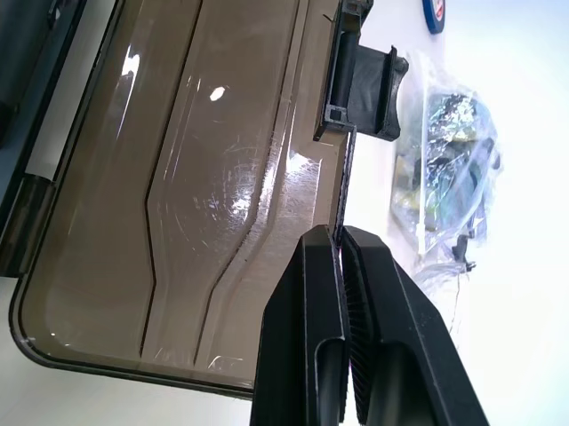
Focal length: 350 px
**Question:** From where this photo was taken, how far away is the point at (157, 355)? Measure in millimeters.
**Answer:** 132 mm

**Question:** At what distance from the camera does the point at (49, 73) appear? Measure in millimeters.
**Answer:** 131 mm

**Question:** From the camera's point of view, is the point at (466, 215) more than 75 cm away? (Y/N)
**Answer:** N

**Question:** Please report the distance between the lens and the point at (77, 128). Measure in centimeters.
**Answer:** 14.1 cm

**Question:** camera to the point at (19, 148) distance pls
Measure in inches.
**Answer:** 5.0 in

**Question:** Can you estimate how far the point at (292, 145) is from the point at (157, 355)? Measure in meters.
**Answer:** 0.104 m

